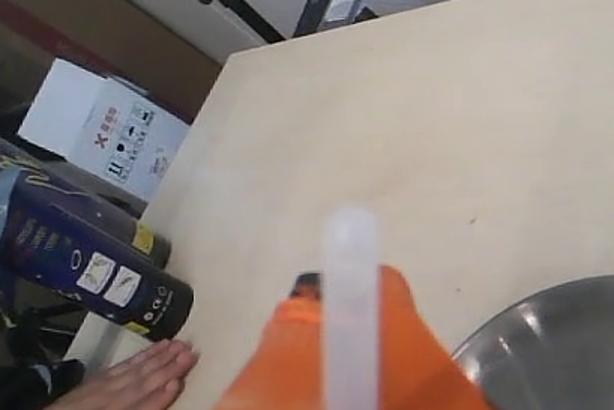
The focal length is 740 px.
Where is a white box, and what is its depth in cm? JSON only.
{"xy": [89, 119], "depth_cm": 158.5}
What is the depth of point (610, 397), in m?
0.39
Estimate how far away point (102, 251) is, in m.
0.66
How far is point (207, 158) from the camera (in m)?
0.89
